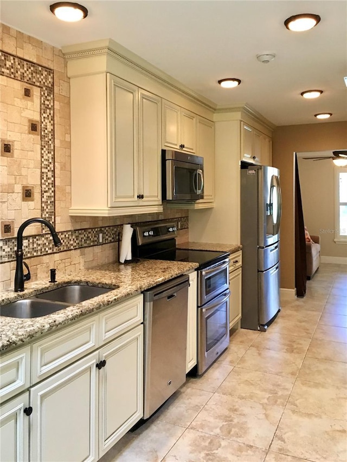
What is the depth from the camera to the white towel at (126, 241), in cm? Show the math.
Opposite edges: (126, 224), (123, 263)
True size across the line of sight ≈ 30.1 cm
Apparent size = √((126 − 123)² + (263 − 224)²) = 39 px
Focal length ≈ 400 px
Distance from the camera = focal length × true size / apparent size = 400 × 30.1 / 39 = 308.7 cm
